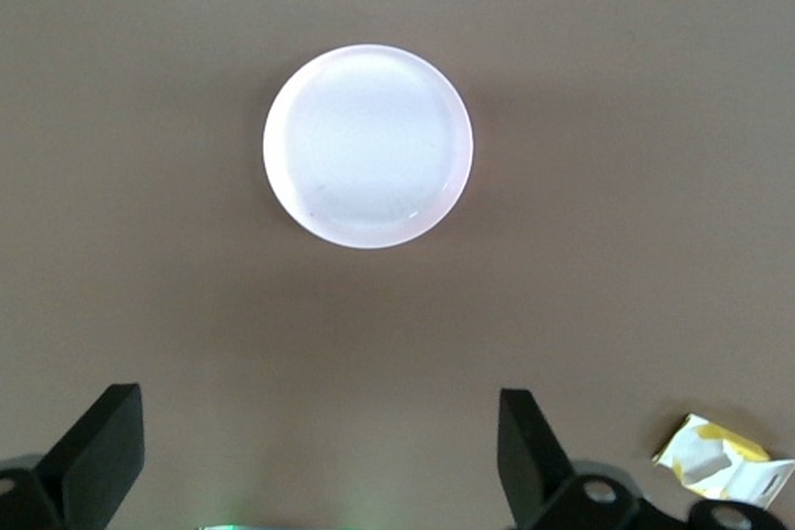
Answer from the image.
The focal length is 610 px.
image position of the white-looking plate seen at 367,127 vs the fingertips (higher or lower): higher
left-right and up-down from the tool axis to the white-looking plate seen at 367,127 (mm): 16 to the right, then 63 up
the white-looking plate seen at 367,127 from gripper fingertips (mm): 398
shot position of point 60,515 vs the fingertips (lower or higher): lower
